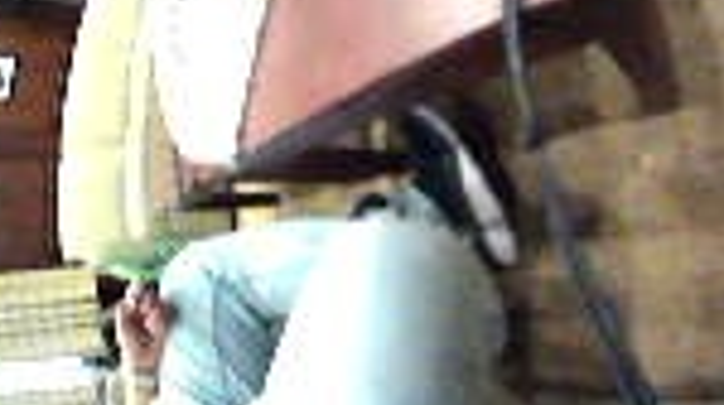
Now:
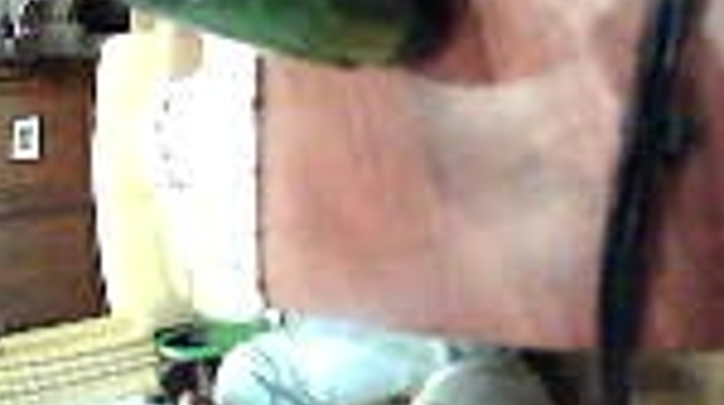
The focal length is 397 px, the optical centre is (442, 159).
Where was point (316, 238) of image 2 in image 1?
[310, 49]
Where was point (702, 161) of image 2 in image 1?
out of view
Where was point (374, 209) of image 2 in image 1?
[362, 6]
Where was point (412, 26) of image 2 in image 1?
out of view
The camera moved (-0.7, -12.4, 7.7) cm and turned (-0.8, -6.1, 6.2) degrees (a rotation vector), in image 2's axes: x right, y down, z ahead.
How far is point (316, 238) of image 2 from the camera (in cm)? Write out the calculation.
Same point in image 1: (310, 49)
Lens distortion: too large to triangulate
Depth ~ 21.7 cm
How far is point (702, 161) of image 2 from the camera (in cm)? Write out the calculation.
Same point in image 1: out of view, so can't triangulate
Depth ~ 8.5 cm
